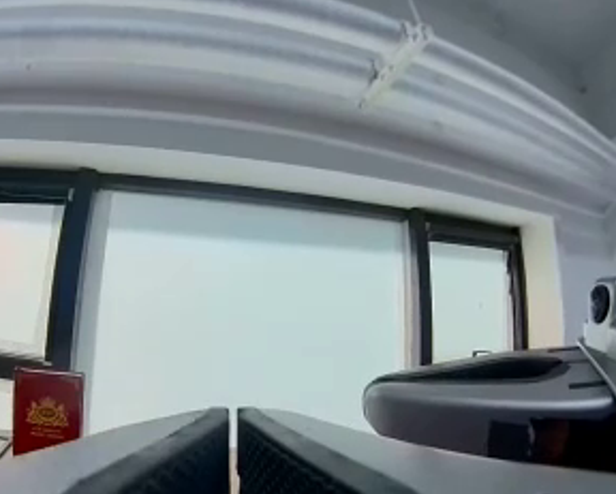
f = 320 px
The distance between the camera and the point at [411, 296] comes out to 1.7m.
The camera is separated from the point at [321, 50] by 1.0m.
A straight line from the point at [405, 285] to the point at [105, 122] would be 1.6m long.
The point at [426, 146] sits 1.6m from the camera.
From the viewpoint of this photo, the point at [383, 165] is 1.4m away.
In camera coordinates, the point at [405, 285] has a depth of 1.7m.
